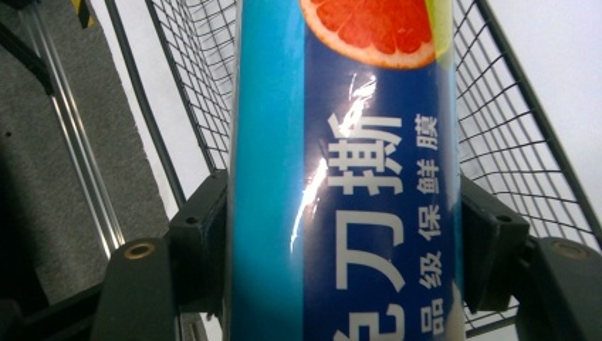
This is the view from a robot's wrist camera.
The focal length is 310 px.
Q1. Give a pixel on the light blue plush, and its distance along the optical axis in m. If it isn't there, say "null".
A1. null

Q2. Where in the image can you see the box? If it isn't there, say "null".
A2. (344, 171)

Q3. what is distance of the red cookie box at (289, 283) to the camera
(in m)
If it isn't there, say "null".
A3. null

